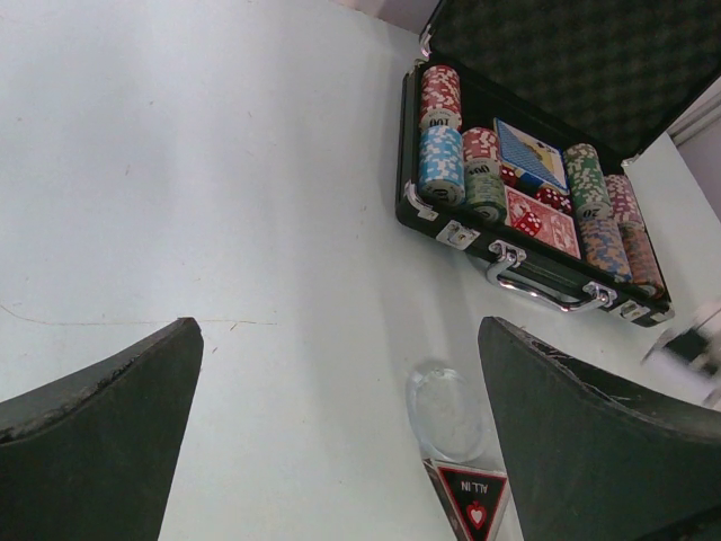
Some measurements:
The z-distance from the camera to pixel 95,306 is 26 centimetres.
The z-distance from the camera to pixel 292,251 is 35 centimetres.
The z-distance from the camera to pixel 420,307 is 38 centimetres.
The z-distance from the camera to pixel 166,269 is 29 centimetres.
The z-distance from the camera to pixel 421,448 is 32 centimetres.
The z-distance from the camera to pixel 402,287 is 38 centimetres.
